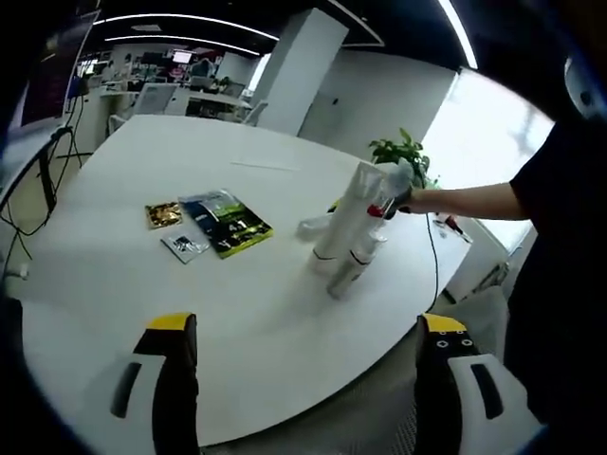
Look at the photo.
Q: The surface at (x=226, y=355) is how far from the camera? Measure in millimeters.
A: 165
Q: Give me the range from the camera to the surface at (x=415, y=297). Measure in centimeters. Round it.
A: 38
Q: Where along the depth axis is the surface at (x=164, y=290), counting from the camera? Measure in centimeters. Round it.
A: 19
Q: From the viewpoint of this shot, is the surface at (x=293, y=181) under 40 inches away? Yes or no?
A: yes
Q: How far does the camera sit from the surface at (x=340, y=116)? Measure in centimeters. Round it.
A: 309
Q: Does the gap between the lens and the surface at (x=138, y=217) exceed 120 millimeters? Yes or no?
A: yes
